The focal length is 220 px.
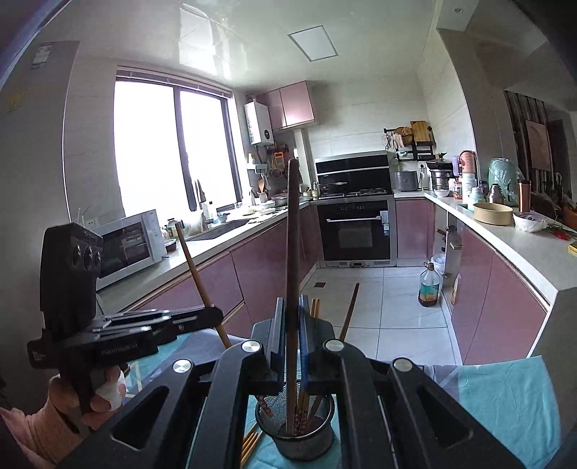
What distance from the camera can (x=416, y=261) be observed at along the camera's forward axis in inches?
83.15

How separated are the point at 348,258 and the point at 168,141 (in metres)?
2.16

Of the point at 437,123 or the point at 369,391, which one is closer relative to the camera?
the point at 369,391

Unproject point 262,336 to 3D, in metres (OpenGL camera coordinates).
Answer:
(-0.012, -0.037, -0.089)

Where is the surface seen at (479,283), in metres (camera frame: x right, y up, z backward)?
(0.852, -0.150, -0.721)

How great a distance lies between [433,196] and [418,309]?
92.9cm

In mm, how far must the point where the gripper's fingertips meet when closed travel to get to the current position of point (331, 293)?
1958

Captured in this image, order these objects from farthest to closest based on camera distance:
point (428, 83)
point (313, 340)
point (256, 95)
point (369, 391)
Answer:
point (256, 95) > point (428, 83) > point (313, 340) > point (369, 391)

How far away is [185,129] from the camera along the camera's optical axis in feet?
5.41

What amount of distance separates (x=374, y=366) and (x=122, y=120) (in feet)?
6.05

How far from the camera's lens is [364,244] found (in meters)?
2.30

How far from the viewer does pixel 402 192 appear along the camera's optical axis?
6.616ft

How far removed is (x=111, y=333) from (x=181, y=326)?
0.06 m

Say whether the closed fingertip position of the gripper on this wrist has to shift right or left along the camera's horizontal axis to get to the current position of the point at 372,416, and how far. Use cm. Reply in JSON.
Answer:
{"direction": "right", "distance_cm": 2.2}

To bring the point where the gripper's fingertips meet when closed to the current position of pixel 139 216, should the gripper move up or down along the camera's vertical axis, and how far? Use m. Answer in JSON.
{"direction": "up", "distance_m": 0.184}

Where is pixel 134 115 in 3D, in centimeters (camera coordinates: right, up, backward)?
(-117.8, 101.3, -112.2)

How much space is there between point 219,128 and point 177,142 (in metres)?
0.69

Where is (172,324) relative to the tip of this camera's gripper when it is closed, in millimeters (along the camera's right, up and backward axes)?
(-90, -19, -14)

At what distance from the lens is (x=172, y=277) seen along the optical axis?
2.669ft

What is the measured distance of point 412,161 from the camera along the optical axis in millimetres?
2222

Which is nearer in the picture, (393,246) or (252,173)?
(393,246)

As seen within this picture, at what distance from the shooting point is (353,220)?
2.24 metres

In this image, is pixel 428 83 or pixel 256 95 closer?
pixel 428 83

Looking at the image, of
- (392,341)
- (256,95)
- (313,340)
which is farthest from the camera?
(256,95)

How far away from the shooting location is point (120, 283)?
72.7cm

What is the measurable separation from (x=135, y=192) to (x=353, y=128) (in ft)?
8.10

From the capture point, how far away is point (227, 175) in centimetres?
226.2
